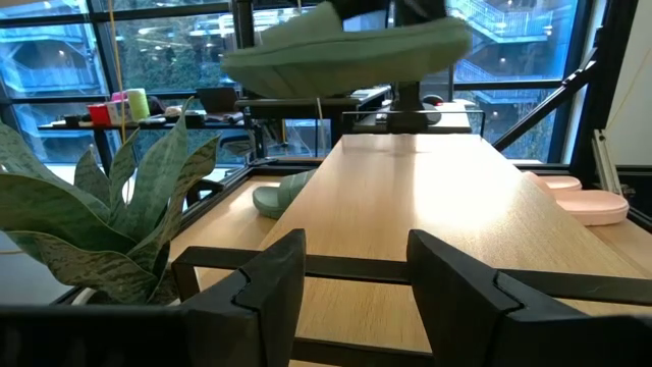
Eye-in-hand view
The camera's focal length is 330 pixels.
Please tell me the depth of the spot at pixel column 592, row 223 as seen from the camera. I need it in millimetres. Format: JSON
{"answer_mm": 533}
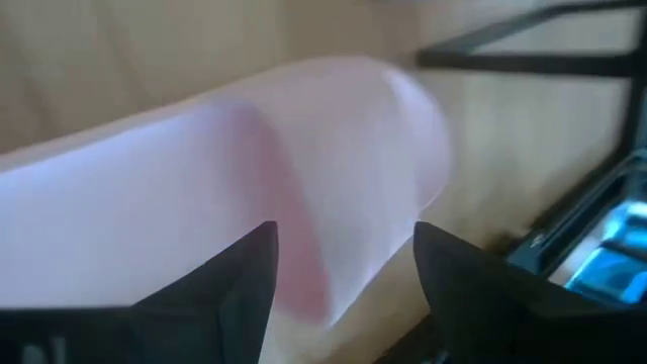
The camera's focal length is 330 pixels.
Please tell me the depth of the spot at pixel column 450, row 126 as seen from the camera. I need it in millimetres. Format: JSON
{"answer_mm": 243}
